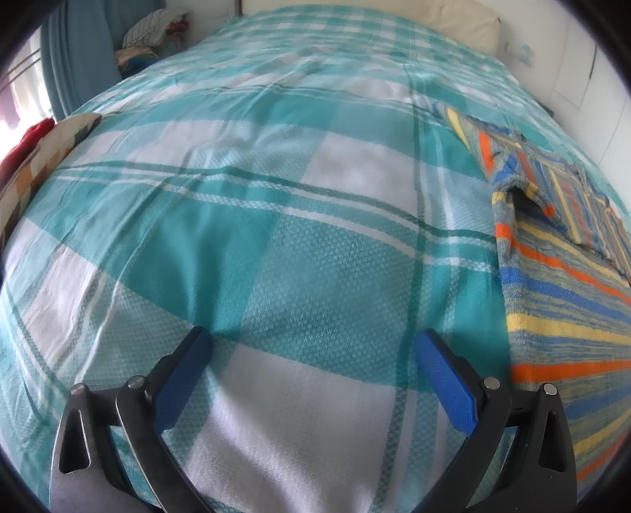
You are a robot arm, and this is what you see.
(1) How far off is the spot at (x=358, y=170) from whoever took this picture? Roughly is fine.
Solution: 147 millimetres from the camera.
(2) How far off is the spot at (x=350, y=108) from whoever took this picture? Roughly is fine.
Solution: 198 millimetres from the camera.
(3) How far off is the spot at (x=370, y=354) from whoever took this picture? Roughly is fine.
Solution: 87 millimetres from the camera.
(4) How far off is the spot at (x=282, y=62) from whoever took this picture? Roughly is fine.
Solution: 322 millimetres from the camera.
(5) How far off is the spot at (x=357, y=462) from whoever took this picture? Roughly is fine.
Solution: 64 millimetres from the camera.
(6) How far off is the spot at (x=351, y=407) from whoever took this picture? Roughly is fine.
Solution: 76 millimetres from the camera.
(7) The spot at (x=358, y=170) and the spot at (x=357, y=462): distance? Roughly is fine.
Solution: roughly 155 millimetres
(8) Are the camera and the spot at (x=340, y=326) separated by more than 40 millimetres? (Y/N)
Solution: Y
